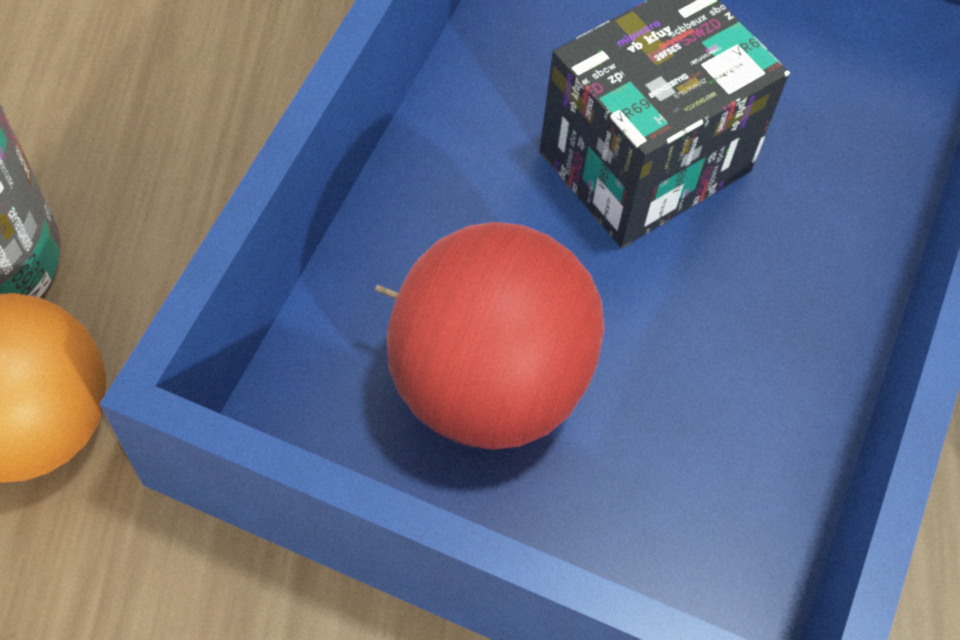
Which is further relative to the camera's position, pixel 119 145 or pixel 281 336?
pixel 119 145

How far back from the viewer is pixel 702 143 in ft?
1.68

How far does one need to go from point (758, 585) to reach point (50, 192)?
1.089 ft

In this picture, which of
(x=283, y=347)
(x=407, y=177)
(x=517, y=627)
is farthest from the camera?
(x=407, y=177)

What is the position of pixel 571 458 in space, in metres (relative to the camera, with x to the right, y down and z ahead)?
(0.035, 0.053, 0.502)

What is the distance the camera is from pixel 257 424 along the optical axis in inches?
19.85

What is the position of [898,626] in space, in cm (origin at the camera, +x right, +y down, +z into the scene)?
(15.4, 11.3, 47.9)

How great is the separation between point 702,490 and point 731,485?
0.038ft

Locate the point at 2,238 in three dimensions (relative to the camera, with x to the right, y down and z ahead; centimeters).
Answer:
(-17.6, -3.0, 48.0)

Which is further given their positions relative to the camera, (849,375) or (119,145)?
(119,145)

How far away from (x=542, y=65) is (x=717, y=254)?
122 millimetres

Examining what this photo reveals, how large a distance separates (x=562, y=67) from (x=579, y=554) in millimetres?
188

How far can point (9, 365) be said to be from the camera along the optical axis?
0.45 m

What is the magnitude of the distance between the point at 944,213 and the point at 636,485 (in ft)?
0.57

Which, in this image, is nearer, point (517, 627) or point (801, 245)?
point (517, 627)

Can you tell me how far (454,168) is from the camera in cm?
56.4

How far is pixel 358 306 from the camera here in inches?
20.87

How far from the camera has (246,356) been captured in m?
0.51

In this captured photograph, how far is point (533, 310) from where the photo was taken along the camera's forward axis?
44.1 centimetres

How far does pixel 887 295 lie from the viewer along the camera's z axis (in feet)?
1.78

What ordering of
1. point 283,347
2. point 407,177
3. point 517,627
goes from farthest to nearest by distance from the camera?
point 407,177 → point 283,347 → point 517,627

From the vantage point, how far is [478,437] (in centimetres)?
46.0

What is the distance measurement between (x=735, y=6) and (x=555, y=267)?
0.743 feet
